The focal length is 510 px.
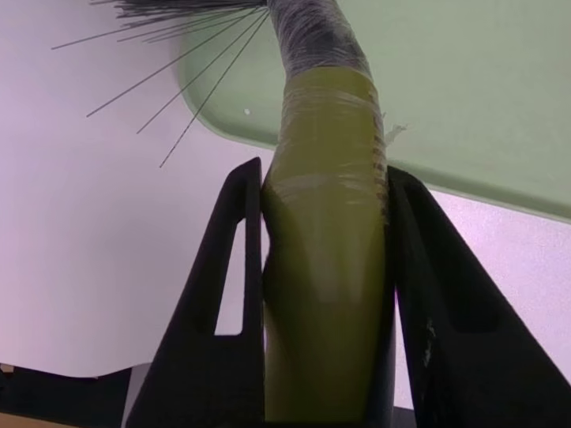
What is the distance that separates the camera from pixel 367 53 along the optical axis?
25.0cm

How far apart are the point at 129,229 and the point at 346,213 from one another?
0.665ft

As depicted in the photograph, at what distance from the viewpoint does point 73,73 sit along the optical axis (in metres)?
0.252

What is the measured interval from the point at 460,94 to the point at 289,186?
18.4 cm

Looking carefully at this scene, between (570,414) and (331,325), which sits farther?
(331,325)

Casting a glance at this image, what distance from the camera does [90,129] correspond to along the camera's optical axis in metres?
0.261

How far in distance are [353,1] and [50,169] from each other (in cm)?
17.8

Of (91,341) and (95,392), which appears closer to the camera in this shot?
(91,341)

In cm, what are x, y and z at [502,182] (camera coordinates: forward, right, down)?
(27.5, 11.7, -1.7)

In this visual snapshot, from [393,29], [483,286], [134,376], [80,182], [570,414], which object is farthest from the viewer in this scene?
[134,376]

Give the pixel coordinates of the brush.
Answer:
[321, 144]

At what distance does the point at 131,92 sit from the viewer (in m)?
0.256

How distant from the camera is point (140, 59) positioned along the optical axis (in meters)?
0.250

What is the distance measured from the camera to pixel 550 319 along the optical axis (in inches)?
12.03

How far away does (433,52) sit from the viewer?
0.251 m

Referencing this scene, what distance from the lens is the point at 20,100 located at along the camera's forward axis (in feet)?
0.837

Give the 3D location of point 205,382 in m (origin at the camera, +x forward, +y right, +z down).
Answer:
(0.072, -0.011, 0.023)

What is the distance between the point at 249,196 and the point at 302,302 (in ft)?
0.088
